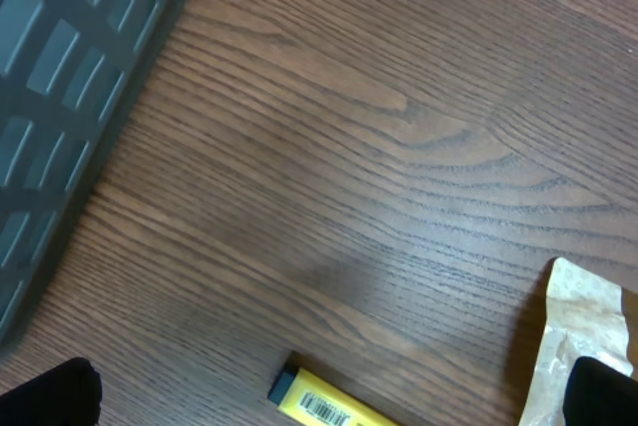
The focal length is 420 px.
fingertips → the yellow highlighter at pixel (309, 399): 141 mm
